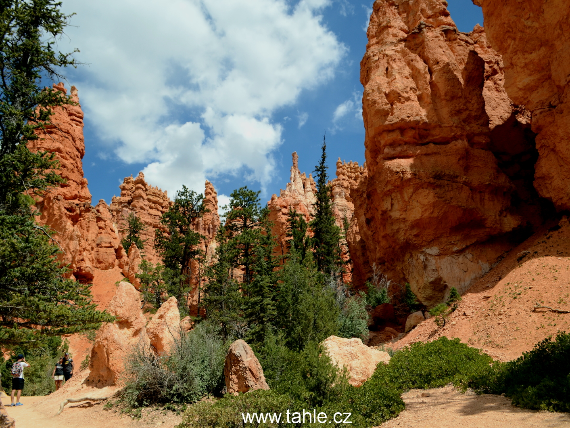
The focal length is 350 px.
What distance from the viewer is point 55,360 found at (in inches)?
776

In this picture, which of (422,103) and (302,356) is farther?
(422,103)

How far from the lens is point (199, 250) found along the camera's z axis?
27.8 metres

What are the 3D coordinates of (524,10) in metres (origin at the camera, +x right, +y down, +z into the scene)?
(11.27, -9.57, 15.97)

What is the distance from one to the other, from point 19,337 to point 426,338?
572 inches

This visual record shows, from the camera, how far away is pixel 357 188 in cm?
2733

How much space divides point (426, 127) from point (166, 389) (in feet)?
60.2

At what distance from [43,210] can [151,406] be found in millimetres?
16275

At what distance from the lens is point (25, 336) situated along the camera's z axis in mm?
8134

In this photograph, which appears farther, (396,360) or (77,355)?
(77,355)

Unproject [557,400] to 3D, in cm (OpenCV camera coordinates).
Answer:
(481, 329, 598)

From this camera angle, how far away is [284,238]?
1434 inches

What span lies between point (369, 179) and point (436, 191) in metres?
4.63

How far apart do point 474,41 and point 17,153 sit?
2663 centimetres

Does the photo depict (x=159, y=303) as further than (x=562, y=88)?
Yes

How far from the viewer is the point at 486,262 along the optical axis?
18.4 metres

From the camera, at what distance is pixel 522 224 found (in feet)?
61.6

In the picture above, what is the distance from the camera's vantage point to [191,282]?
30112 millimetres

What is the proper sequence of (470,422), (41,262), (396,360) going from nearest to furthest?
1. (470,422)
2. (41,262)
3. (396,360)

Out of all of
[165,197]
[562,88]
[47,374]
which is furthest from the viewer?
[165,197]

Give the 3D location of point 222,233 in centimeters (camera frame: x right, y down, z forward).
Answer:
(-419, 132, 2361)

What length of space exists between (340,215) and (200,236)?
1076 inches

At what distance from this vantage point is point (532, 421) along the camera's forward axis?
5.61 meters
